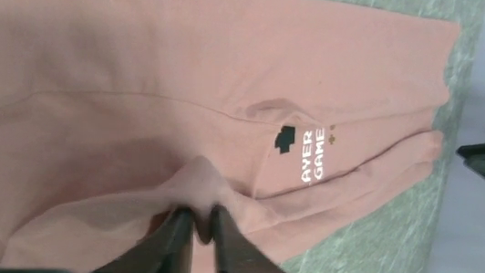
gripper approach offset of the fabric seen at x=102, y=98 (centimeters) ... 8
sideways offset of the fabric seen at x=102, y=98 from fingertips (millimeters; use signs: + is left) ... +61
